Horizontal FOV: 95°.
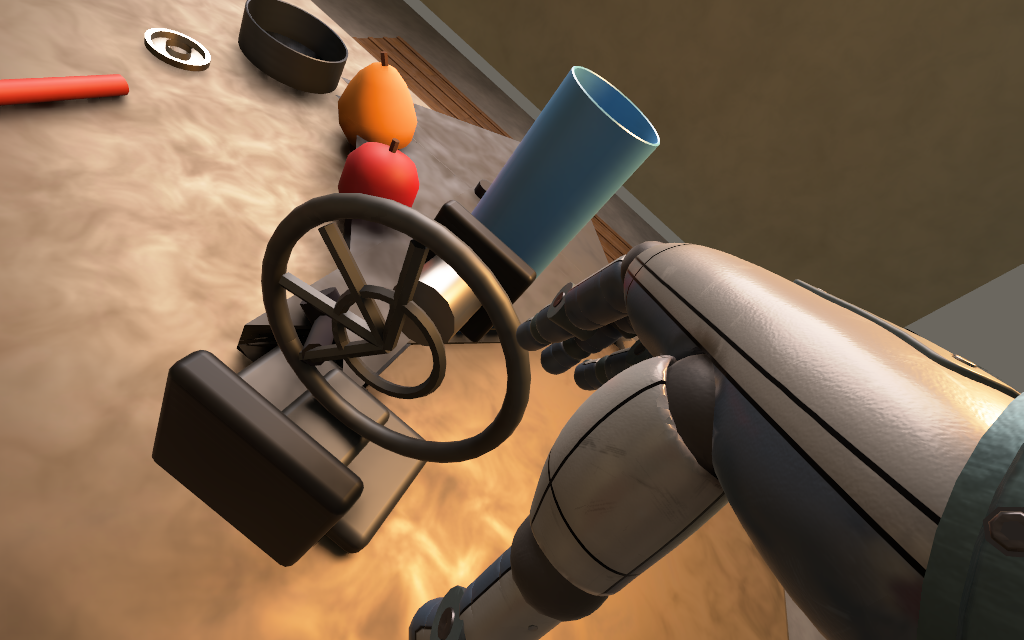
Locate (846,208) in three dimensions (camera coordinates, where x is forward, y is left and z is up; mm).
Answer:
(3339, -2372, 791)

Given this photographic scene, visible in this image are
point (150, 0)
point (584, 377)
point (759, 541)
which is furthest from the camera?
point (150, 0)

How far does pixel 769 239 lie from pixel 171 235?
3.957m

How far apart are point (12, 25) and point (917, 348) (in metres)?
0.808

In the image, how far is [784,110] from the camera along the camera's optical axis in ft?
10.494

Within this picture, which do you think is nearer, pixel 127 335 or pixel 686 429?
pixel 686 429

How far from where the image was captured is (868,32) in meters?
2.856

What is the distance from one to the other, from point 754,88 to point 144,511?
384.7 centimetres

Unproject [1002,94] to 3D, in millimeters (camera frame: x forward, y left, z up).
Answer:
(2769, -2885, 1326)

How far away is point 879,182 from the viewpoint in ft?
10.480

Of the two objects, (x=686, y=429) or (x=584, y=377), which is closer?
(x=686, y=429)

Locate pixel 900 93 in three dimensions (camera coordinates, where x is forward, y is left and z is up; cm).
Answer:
(293.5, -242.2, 141.2)

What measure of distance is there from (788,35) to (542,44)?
5.425 feet

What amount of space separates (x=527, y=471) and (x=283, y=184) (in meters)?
0.465

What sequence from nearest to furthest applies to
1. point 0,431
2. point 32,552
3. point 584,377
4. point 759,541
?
point 759,541 → point 584,377 → point 32,552 → point 0,431

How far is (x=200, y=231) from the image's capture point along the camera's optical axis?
19.22 inches

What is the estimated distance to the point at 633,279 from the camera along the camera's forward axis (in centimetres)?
11.5

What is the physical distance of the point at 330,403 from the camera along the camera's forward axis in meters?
0.386

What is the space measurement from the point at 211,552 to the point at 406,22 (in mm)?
3768

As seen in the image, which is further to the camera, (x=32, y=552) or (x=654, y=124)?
(x=654, y=124)

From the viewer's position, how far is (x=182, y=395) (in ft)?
0.670

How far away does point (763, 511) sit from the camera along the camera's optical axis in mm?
61

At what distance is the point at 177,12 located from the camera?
677 mm
